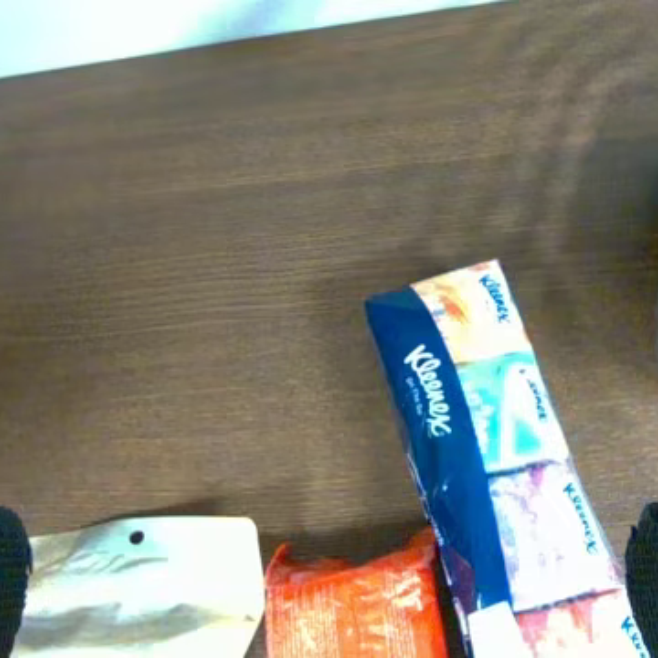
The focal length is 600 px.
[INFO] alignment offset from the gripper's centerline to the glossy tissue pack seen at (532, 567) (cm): right 7.7; down 12.1
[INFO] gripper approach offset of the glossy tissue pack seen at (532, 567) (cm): 10.4
